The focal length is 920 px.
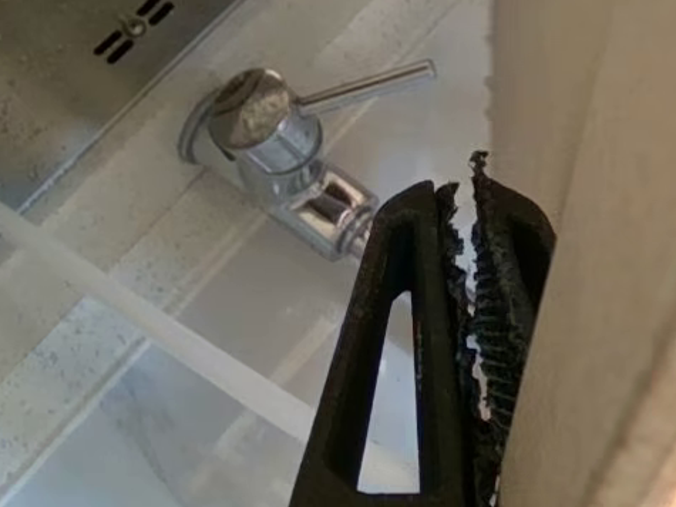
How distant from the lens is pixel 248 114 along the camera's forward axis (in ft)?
1.46

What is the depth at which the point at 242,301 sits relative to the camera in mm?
535

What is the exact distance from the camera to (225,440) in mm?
519

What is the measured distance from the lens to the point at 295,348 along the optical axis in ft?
1.72

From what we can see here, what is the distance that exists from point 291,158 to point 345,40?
170 mm

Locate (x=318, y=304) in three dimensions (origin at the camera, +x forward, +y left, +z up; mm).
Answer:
(534, 12, -29)

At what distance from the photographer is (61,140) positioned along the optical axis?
472 mm

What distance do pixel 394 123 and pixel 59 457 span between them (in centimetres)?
28.0

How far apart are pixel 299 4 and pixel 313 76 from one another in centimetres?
6.4

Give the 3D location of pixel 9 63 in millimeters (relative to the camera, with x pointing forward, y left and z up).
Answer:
(485, 172, 99)

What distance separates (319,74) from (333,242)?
0.477 ft

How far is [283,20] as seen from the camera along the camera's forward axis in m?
0.53

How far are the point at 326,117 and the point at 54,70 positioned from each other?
0.16 meters

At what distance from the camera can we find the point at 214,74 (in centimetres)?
49.9

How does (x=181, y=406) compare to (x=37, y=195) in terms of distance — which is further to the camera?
(x=181, y=406)

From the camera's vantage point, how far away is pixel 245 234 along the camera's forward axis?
54.8 centimetres

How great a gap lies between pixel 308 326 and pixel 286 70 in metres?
0.16

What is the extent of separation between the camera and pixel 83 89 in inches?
18.99

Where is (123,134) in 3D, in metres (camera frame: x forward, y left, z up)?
(0.476, 0.111, 0.061)
